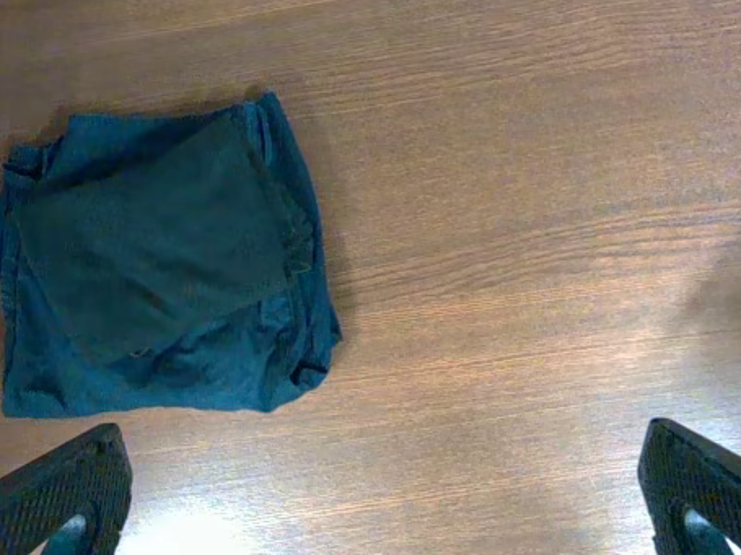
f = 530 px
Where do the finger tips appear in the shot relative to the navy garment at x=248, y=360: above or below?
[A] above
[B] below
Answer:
[B]
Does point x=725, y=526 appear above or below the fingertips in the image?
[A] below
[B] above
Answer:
[A]
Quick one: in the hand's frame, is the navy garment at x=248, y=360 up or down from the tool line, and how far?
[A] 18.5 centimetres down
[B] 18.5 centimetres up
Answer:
[A]
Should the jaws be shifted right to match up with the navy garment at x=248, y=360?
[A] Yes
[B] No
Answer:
[B]
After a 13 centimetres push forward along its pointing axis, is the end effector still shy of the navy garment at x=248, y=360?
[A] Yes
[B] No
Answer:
[A]
